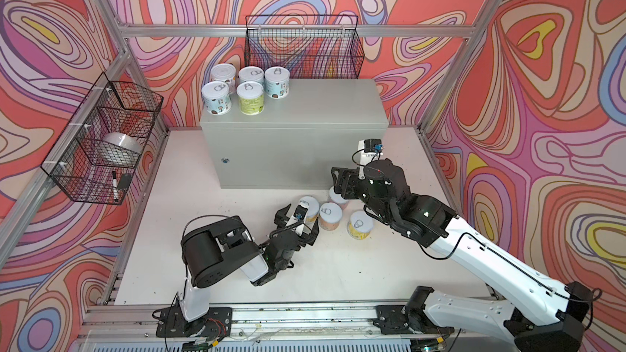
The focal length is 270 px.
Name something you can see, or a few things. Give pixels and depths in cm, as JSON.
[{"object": "yellow can", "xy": [360, 225], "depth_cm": 87.9}, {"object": "pink can", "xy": [334, 197], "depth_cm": 95.0}, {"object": "grey metal cabinet box", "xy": [326, 116], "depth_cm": 78.5}, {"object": "aluminium base rail", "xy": [156, 332], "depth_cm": 72.6}, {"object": "white tape roll", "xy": [117, 147], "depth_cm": 70.7}]
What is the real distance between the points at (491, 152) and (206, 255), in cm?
91.5
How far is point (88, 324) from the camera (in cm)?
75.9
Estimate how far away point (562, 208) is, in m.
0.65
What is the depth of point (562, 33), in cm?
65.1
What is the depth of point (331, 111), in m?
0.79
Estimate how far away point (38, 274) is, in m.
0.62
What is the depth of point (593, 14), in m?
0.59
